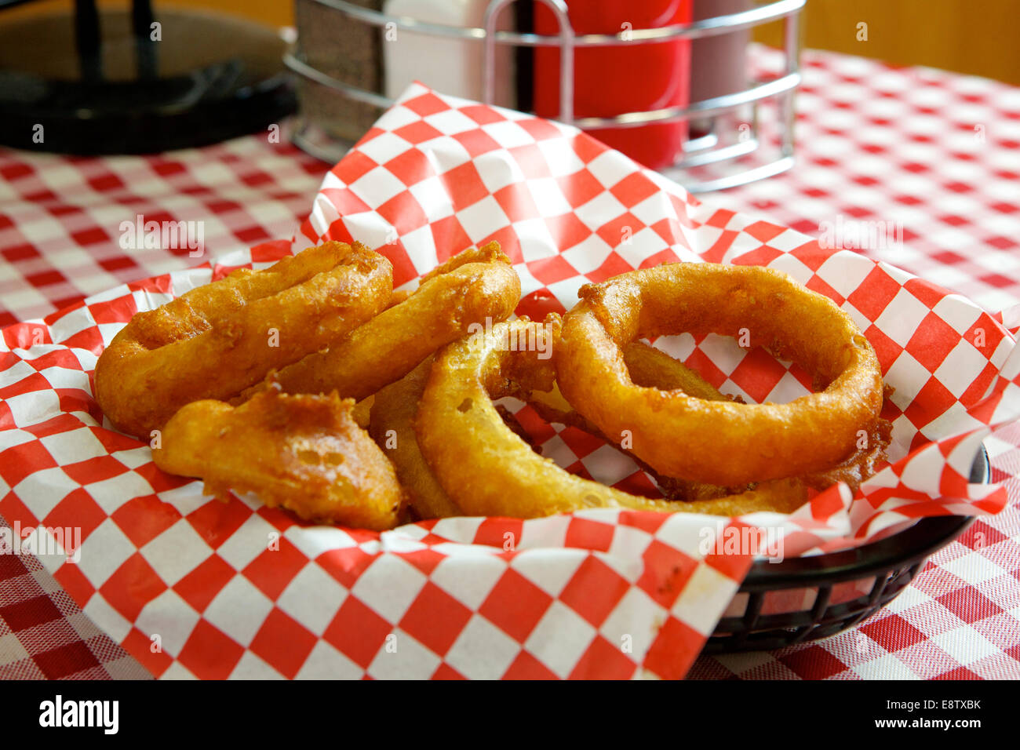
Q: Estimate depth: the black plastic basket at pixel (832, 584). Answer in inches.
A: 13.5 inches
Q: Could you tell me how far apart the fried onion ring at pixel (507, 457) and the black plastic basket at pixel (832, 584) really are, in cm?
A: 8.4 centimeters
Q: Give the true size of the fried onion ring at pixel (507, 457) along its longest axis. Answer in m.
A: 0.093 meters
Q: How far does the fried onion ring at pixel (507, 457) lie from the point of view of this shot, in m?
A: 0.383 meters
